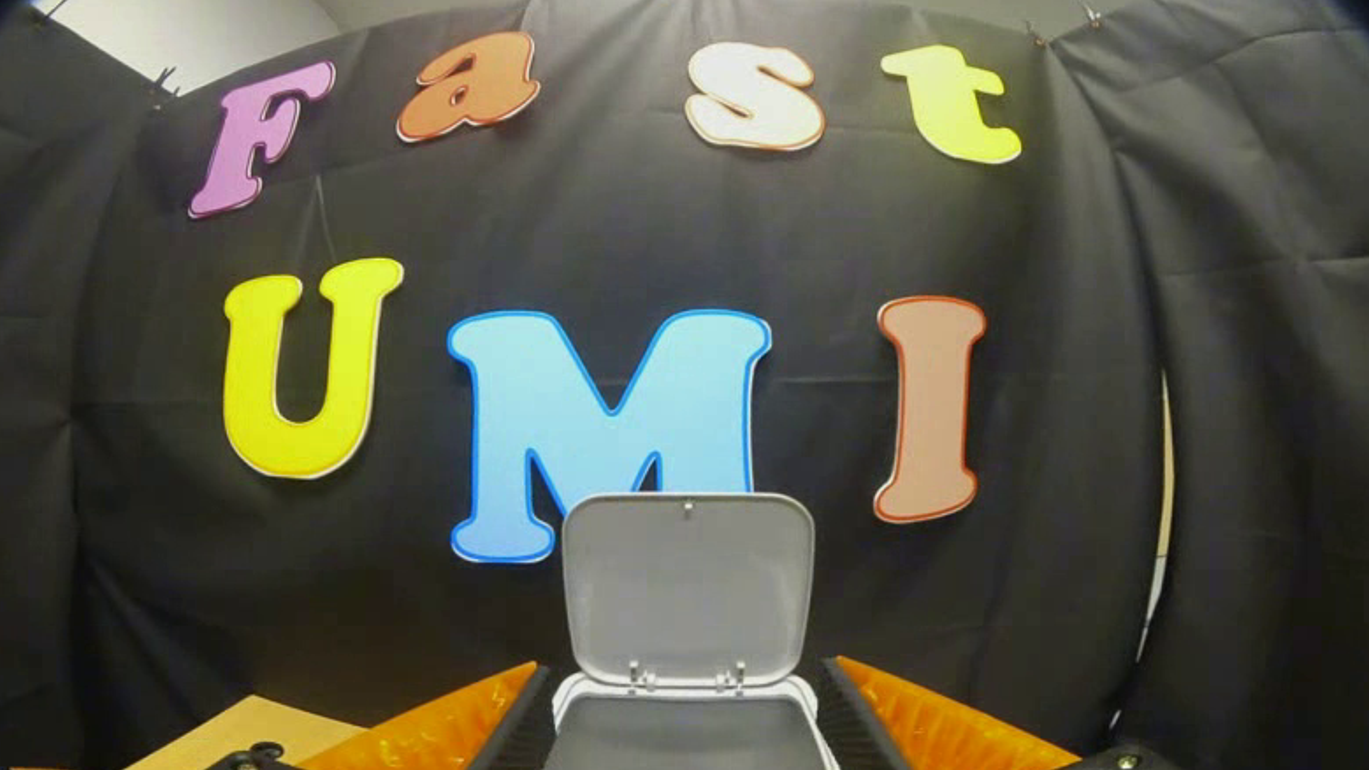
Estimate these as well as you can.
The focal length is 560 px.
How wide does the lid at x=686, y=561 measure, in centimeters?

Approx. 18.6 cm.

